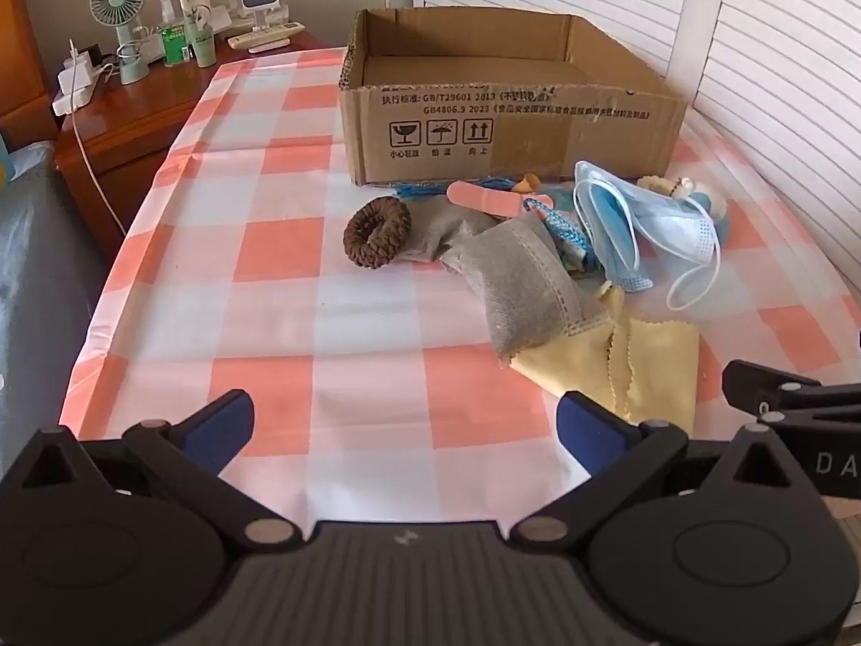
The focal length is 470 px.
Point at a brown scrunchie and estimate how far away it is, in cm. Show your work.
Location: (378, 233)
Edges: (351, 259), (405, 205)
Span in the image = √((405 − 351)² + (259 − 205)²) = 76 px
True span ≈ 4.3 cm
Distance from the camera = focal length × true span / span in the image = 470 × 4.3 / 76 = 26.6 cm
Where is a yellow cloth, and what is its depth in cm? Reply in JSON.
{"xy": [634, 365], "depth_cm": 21.4}
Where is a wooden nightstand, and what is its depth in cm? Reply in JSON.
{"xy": [129, 126], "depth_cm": 55.1}
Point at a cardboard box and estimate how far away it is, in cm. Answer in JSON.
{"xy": [443, 92], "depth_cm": 27.2}
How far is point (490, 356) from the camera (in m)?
0.23
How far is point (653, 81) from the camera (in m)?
0.32
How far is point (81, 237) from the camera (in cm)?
58.9
